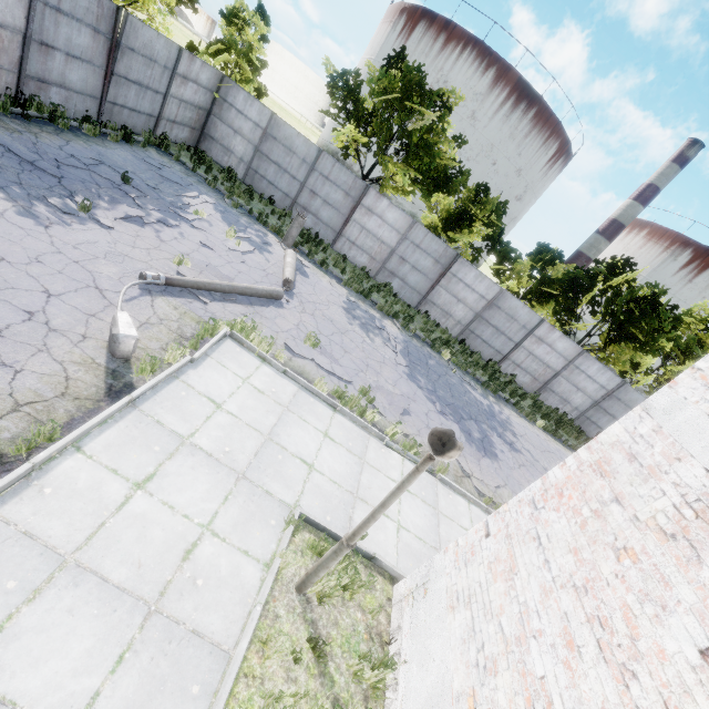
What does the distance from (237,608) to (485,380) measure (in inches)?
573

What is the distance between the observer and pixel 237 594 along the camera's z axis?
14.1 feet

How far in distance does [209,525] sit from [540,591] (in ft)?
13.0

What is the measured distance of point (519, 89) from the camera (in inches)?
2554

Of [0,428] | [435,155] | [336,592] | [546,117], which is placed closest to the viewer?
[0,428]

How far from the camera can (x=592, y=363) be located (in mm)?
19562

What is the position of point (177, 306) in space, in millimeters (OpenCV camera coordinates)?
(-3906, -1065, 7836)

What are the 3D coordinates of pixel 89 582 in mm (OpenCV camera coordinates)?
(-2707, 2323, 3617)

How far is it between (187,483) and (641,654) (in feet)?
16.6

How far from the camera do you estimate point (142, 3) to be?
53.6 ft

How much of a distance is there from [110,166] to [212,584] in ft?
40.9

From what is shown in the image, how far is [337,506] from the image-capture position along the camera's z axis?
6215 mm

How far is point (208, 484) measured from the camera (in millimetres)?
5145

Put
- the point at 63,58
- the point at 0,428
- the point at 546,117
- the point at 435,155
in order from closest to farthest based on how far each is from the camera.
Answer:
the point at 0,428
the point at 63,58
the point at 435,155
the point at 546,117

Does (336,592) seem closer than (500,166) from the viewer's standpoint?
Yes

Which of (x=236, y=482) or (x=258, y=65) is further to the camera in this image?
(x=258, y=65)

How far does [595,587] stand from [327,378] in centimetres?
687

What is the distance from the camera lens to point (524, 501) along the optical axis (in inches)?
173

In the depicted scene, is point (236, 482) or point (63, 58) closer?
point (236, 482)

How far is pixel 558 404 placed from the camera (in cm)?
2083

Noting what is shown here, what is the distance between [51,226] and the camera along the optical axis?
7383mm

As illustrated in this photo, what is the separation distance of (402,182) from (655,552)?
2041 cm

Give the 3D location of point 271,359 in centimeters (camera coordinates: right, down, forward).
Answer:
(-190, 11, 814)
